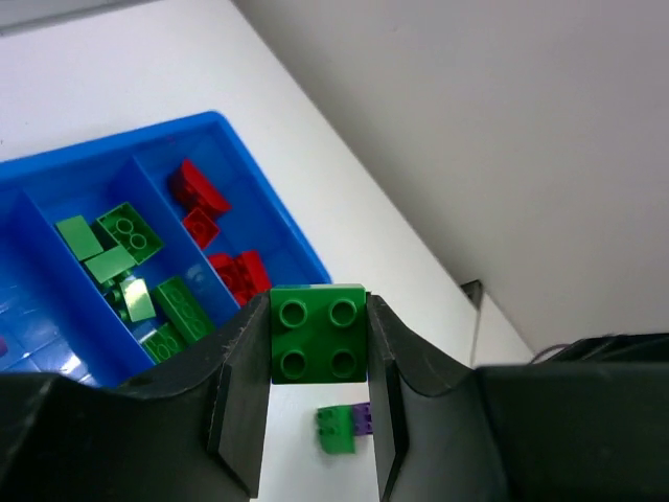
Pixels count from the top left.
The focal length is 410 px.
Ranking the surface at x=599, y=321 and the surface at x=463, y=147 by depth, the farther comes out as the surface at x=599, y=321.
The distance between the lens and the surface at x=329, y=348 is 13.4 cm.
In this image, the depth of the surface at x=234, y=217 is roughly 40.8 cm.
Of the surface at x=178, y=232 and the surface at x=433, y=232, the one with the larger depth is the surface at x=433, y=232.
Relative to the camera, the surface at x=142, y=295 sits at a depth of 31.0 cm.
